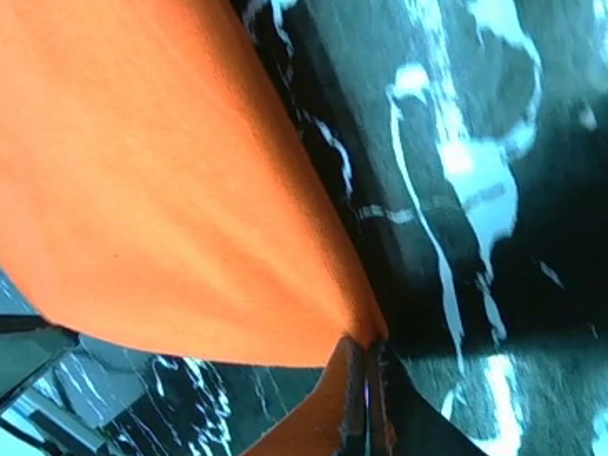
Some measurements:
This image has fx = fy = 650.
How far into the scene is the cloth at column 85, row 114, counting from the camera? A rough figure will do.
The cloth at column 85, row 114 sits about 0.16 m away.
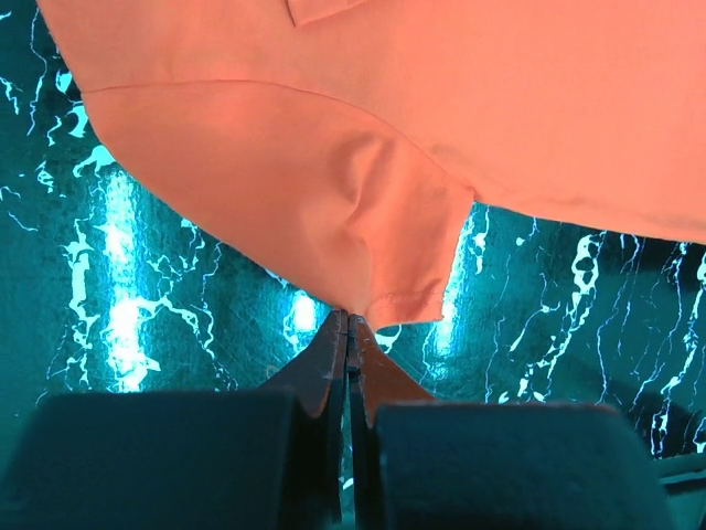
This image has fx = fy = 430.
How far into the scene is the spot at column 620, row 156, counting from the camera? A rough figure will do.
The spot at column 620, row 156 sits about 0.29 m away.
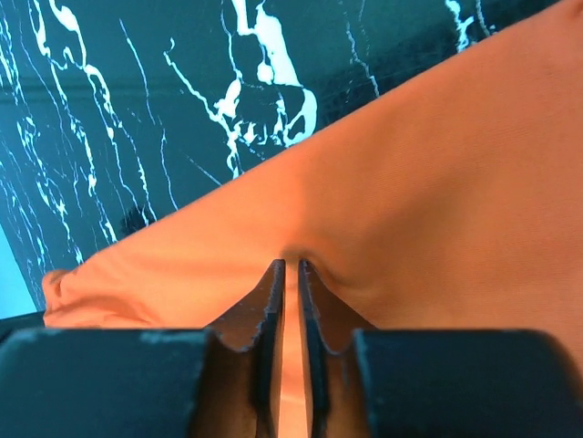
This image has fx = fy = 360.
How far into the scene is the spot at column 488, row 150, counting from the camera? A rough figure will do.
The spot at column 488, row 150 sits about 0.09 m away.
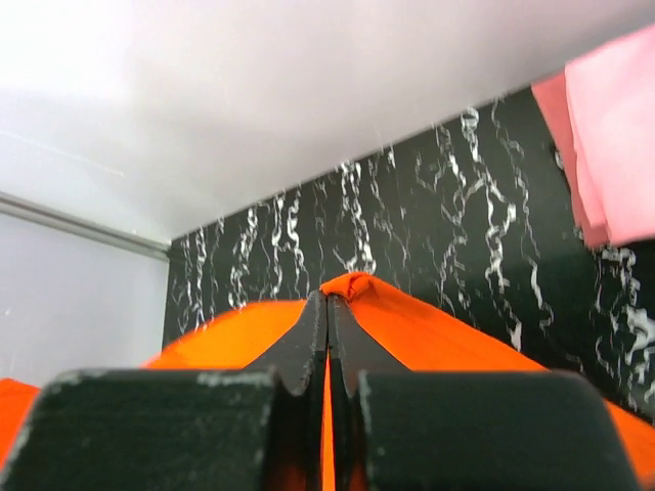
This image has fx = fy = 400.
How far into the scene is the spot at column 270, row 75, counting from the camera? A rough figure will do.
The spot at column 270, row 75 sits about 0.51 m away.
